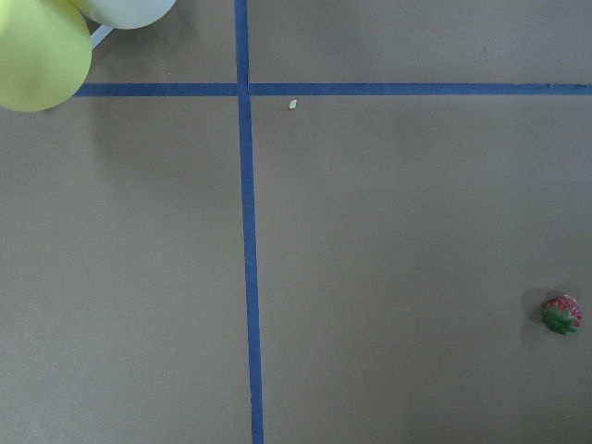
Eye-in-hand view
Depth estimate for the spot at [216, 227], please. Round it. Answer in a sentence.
It's about 35 cm away.
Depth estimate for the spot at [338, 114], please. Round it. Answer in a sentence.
It's about 35 cm away.
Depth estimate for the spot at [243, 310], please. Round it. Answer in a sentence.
It's about 36 cm away.
